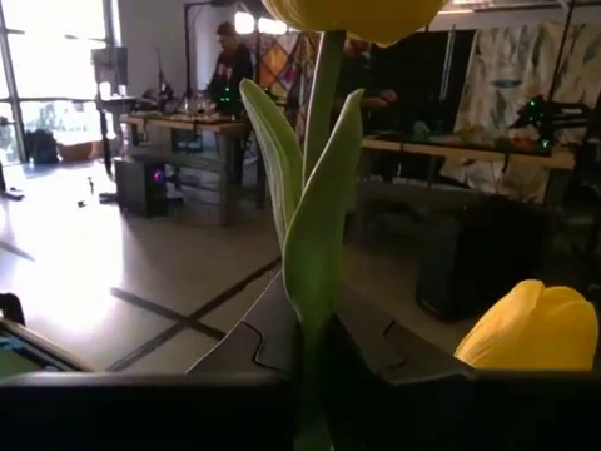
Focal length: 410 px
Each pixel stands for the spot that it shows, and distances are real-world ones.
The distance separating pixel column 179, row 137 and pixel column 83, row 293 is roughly 1.8 m.
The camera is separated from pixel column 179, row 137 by 3.6 m.
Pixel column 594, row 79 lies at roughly 3.7 m from the camera.
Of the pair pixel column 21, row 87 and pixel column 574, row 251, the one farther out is pixel column 21, row 87.
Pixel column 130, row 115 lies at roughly 3.6 m from the camera.
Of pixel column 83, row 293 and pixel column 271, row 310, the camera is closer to pixel column 271, row 310.
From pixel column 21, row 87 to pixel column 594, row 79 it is 5.6 m.
